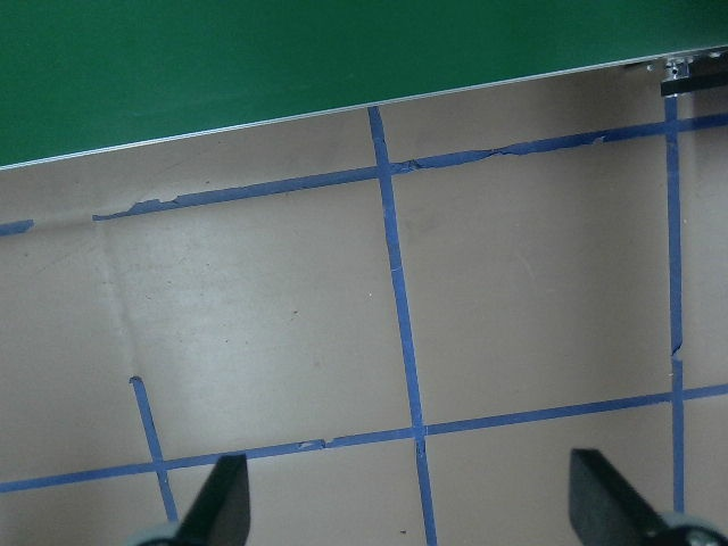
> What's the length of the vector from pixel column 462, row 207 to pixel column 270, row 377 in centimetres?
Roughly 22.5 centimetres in a straight line.
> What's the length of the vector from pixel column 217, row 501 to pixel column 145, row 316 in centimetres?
Roughly 37.5 centimetres in a straight line.
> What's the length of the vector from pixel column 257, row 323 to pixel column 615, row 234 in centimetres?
Roughly 31.6 centimetres in a straight line.
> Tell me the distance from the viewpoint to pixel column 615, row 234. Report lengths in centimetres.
Its depth is about 44.7 centimetres.
